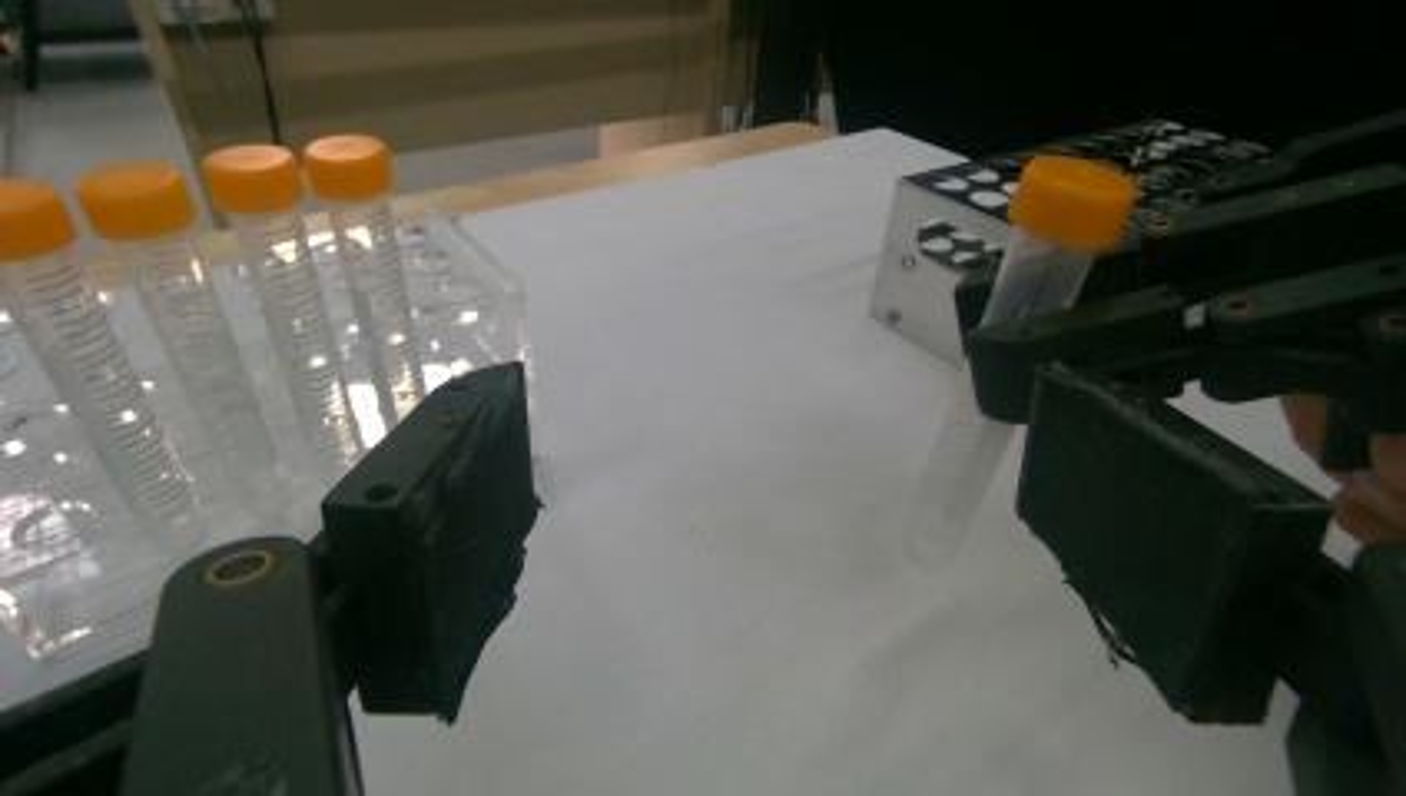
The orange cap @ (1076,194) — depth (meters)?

0.133 m.

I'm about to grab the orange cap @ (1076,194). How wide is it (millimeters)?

20 mm.

